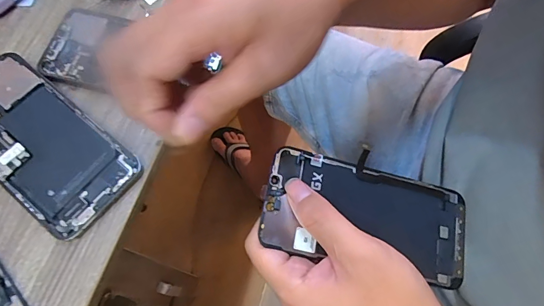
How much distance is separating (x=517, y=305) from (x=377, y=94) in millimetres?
280

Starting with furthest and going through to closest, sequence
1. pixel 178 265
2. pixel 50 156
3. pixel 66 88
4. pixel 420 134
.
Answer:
pixel 178 265 → pixel 420 134 → pixel 66 88 → pixel 50 156

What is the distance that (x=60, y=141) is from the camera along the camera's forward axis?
28.5 centimetres

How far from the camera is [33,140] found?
284 mm

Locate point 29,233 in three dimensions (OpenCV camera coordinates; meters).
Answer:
(-0.173, 0.057, 0.266)

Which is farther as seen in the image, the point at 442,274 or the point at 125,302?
the point at 125,302

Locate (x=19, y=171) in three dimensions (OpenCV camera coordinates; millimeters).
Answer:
(-186, 14, 275)

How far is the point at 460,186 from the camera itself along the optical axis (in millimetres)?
340

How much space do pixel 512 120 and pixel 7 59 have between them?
0.418 metres

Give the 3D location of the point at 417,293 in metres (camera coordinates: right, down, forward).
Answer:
(0.087, 0.085, 0.224)

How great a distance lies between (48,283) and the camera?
0.254 meters

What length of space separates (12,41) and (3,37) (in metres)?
0.010

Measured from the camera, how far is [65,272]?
0.257m

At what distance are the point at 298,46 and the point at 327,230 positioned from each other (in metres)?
0.111

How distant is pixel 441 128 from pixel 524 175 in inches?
3.73

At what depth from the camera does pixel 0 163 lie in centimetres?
27.7

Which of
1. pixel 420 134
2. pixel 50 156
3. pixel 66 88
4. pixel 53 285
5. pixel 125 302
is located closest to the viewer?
pixel 53 285

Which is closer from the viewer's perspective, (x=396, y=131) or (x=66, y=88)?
(x=66, y=88)

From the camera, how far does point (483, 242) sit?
31.4cm

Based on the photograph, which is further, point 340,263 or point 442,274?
point 442,274

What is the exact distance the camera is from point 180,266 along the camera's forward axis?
939 millimetres

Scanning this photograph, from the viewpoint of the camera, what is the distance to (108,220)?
0.270 m

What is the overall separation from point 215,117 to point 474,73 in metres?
0.246
